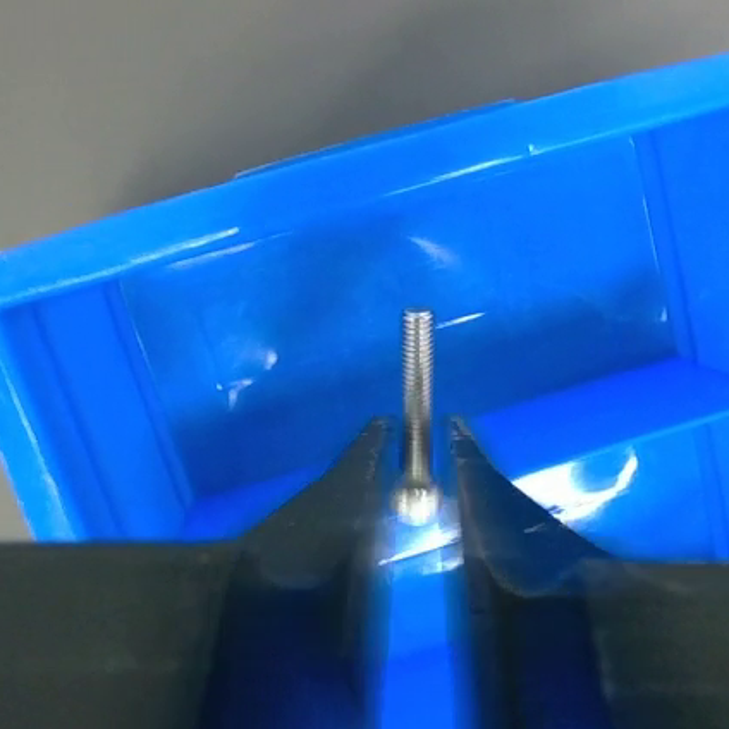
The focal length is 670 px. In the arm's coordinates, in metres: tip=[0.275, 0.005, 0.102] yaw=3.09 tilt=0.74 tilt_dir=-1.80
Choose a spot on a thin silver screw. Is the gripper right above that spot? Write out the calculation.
Thin silver screw: pixel (415, 499)
Going straight down, the gripper lands at: (415, 431)
Gap right in the image ≈ -0.002 m
Gap up in the image ≈ -0.012 m
Image right, in the arm's axes = (cos(yaw), sin(yaw)) = (cos(3.09), sin(3.09)) = (-0.999, 0.052)
Image up, in the arm's axes = (-sin(yaw), cos(yaw)) = (-0.052, -0.999)
Move = gap right × image right + gap up × image up = -0.002 × (-0.999, 0.052) + (-0.012) × (-0.052, -0.999) = (0.003, 0.012) m
Target = tip + move = (0.275, 0.005) + (0.003, 0.012) = (0.278, 0.017) m
Distance to move = √(0.003² + 0.012²) = 0.012 m
Lined up (within 0.02 m)? 0.012 < 0.02, so yes
